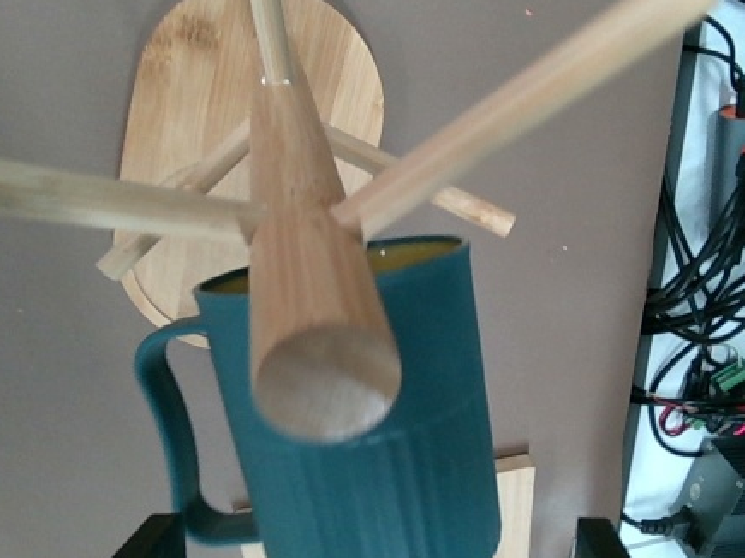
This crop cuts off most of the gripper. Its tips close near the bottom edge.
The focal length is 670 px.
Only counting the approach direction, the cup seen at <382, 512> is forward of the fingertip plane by 0.008 m.
